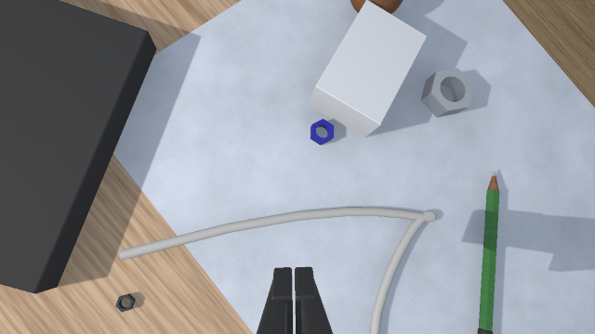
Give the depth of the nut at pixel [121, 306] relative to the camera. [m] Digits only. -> 0.237
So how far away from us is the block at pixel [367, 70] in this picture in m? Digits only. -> 0.253
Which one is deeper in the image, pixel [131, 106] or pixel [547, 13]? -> pixel [547, 13]
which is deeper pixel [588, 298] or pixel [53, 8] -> pixel [588, 298]
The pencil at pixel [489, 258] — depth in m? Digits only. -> 0.271
